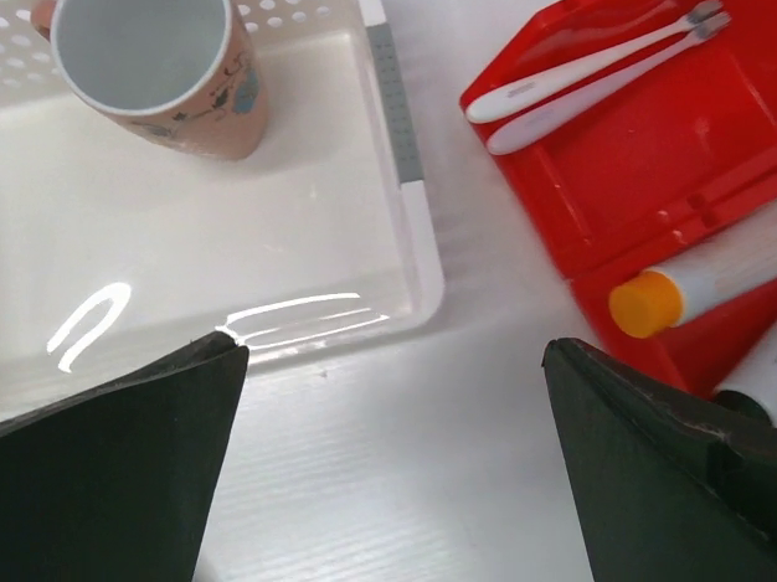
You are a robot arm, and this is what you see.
What's the sideways correction so the jaws line up with the mug?
11.6 cm to the left or so.
Please report the left/right offset of the white perforated basket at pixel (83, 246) from the gripper.
My estimate is 19.4 cm to the left.
How much further along its pointing direction must the tool tip go to reach the level of the white perforated basket?
That'd be 14.4 cm.
What's the approach-axis offset to the mug from the fingertips?
The mug: 16.3 cm.
